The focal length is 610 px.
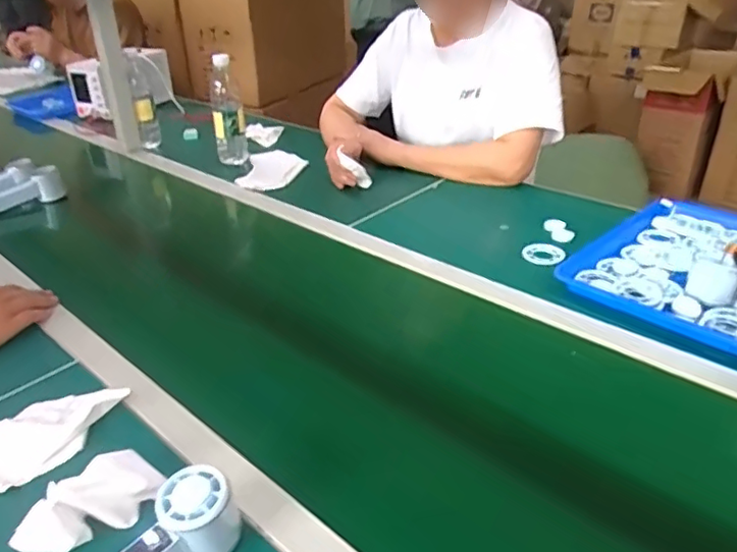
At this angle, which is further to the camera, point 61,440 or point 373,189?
point 373,189

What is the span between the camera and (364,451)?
1.09 meters

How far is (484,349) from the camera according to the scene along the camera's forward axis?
1158 mm

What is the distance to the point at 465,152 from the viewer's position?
1188mm

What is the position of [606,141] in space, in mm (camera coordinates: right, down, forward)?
(1009, -577, 2692)

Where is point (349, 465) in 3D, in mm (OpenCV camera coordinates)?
(-35, 336, 1077)

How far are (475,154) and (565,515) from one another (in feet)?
2.30

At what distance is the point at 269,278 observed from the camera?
3.053 ft

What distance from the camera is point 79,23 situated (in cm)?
245.5

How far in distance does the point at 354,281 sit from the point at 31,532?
61.2 cm

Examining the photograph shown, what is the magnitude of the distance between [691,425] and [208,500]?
975 millimetres

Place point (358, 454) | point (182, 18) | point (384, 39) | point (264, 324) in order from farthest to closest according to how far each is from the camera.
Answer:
point (182, 18) > point (384, 39) > point (358, 454) > point (264, 324)

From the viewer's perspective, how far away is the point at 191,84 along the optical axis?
8.989 feet

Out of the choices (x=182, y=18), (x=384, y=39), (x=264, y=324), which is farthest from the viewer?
(x=182, y=18)

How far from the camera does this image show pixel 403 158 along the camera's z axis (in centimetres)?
121.0

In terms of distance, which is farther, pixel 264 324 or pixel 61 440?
pixel 264 324

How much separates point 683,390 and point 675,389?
0.042 ft

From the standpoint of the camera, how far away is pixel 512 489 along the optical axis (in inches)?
46.37

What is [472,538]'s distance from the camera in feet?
3.79

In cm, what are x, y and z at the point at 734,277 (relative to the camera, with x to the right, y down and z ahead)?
(44.5, 0.2, 78.3)

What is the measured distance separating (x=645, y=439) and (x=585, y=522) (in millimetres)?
191

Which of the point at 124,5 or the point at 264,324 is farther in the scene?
the point at 124,5

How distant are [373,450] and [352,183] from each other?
0.50 m
